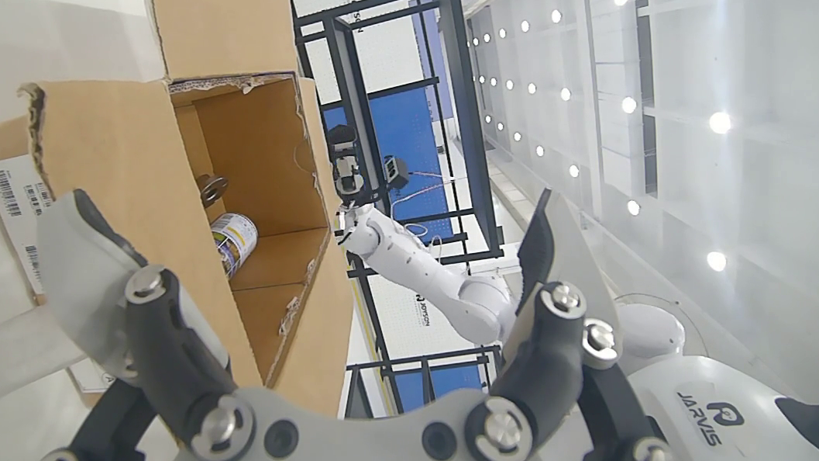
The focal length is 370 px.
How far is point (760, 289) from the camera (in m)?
3.58
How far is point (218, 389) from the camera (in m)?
0.07
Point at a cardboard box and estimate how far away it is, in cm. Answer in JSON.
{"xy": [231, 109], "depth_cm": 51.8}
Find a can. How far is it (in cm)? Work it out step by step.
Pixel: (234, 234)
Endpoints: (228, 213), (244, 261)
Span in the image = √((244 − 228)² + (261 − 213)²) = 51 px
Real span ≈ 6.5 cm
Depth = focal length × real span ÷ span in the image = 370 × 6.5 ÷ 51 = 47.2 cm
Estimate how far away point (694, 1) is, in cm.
362.7
